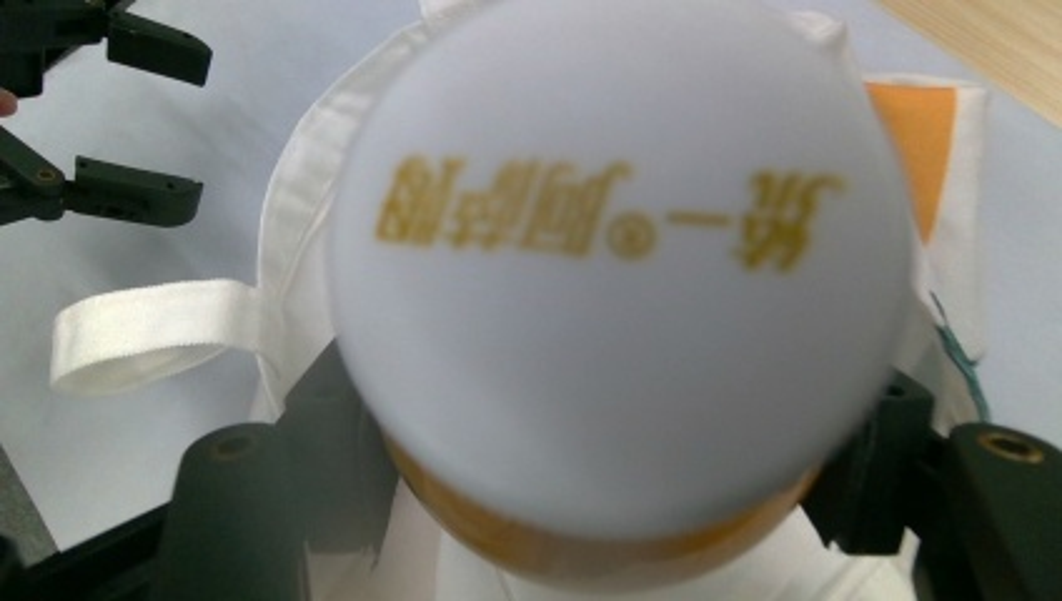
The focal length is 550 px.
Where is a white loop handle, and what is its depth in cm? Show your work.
Pixel: (146, 331)
Edge pixels: (53, 352), (258, 318)
Size in the image = √((258 − 53)² + (352 − 318)²) = 208 px
Real size ≈ 6.9 cm
Distance from the camera = focal length × real size ÷ size in the image = 550 × 6.9 ÷ 208 = 18.2 cm
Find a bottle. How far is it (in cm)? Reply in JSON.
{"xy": [619, 269], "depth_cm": 6.0}
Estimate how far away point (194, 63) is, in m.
0.257
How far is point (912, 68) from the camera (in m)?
0.271
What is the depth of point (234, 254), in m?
0.304
